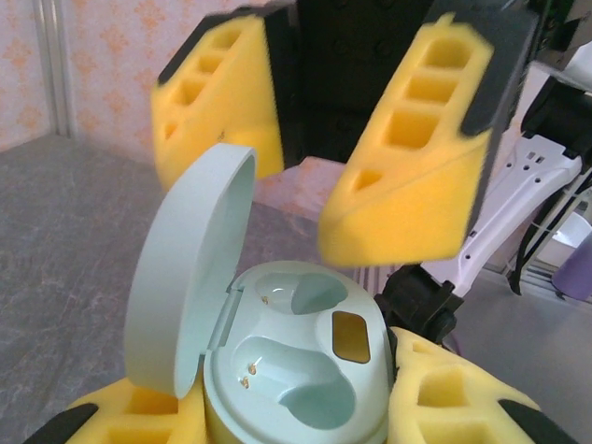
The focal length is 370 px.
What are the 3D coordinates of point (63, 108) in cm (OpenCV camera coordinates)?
(-50.6, -24.5, 78.4)

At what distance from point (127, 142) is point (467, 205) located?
86.7 cm

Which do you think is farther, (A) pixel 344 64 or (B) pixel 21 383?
(B) pixel 21 383

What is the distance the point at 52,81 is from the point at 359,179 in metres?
0.893

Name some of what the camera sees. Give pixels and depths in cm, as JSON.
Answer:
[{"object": "charging case", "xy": [296, 372], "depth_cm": 7.7}]

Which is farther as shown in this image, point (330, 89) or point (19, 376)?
point (19, 376)

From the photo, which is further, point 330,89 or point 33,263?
point 33,263

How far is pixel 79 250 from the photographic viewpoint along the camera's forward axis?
53.2 cm

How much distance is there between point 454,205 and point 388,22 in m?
0.074

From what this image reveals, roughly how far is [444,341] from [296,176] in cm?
41.8

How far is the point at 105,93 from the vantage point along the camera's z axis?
769 millimetres

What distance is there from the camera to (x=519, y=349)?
59.6cm

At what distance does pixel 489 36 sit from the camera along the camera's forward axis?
86mm

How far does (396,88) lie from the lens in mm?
85

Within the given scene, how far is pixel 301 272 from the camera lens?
0.104 m

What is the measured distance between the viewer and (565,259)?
0.795m

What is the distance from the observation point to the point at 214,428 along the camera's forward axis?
2.50 inches

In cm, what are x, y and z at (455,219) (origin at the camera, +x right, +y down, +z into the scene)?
(3.6, -0.1, 8.3)
